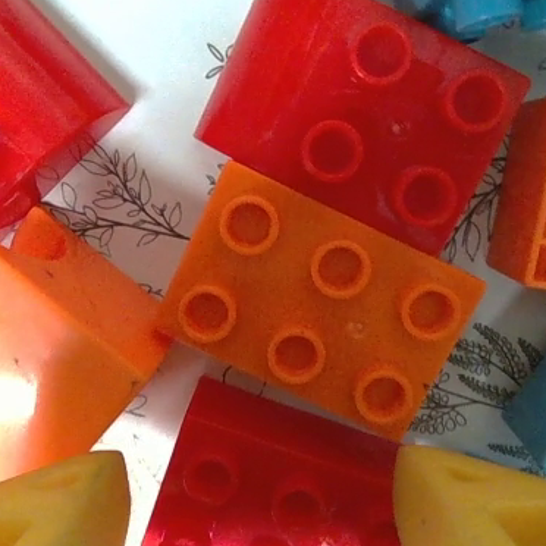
Aiming the tool tip at the red pile brick without moving forward requires 0.1 inches right and 0.5 inches down.
